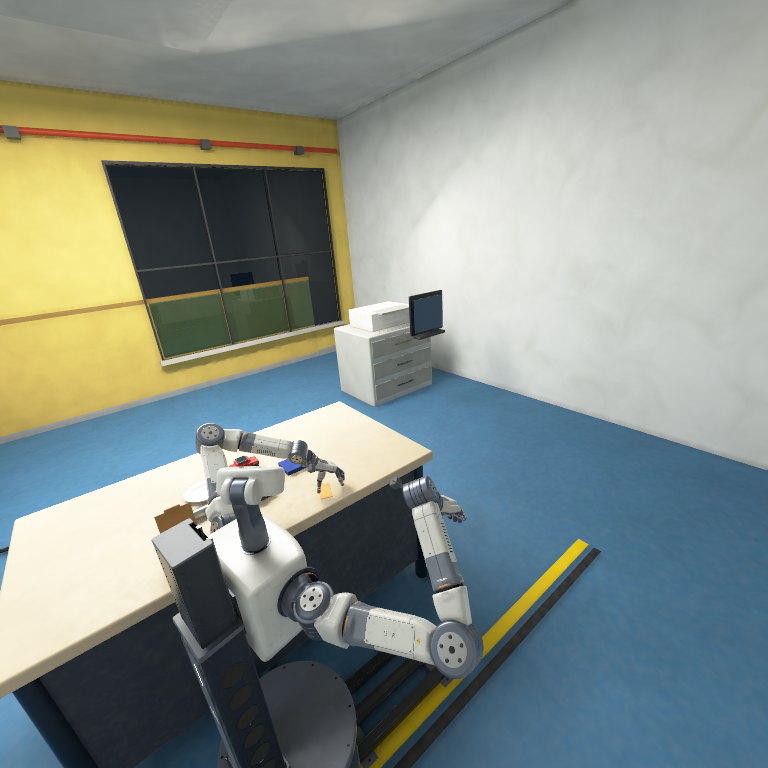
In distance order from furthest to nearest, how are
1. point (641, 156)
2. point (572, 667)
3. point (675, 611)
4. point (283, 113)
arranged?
point (283, 113)
point (641, 156)
point (675, 611)
point (572, 667)

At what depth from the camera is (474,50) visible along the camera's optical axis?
3.544m

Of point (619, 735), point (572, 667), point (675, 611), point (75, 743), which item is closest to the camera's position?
point (75, 743)

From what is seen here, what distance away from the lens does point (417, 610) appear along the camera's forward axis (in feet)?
6.334

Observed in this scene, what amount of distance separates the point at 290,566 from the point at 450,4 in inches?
149.28

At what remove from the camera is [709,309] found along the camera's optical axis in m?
2.739

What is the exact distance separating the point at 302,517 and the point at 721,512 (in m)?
2.638

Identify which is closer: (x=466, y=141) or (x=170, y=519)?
(x=170, y=519)

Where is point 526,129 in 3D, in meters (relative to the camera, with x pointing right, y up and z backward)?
(1.270, 2.267, -3.380)

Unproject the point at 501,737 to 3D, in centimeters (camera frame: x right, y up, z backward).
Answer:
(44.3, -133.3, -143.1)

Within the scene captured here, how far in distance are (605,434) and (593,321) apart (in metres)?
1.009

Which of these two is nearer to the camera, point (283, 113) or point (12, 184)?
point (12, 184)

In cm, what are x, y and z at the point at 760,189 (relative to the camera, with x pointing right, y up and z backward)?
(235.9, 121.9, -237.7)

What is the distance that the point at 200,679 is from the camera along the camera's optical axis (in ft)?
3.210

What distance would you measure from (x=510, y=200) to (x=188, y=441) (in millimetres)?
3953

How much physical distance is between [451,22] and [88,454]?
4.973 m

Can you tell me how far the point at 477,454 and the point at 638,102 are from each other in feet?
9.356

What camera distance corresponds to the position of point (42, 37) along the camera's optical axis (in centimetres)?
280.1

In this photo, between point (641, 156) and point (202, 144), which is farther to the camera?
point (202, 144)

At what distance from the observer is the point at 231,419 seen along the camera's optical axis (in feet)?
13.690

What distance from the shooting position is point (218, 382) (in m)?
5.264

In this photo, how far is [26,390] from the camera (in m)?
4.032

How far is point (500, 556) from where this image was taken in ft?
7.235
